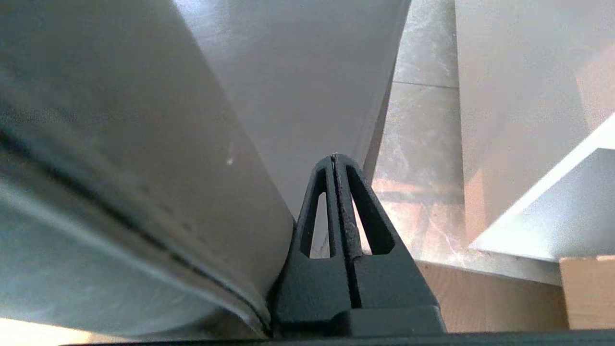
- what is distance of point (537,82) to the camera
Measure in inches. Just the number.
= 18.6
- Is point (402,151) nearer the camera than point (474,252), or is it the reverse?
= point (474,252)
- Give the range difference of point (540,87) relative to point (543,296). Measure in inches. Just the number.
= -8.1
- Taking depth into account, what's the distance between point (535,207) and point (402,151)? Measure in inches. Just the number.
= 13.9
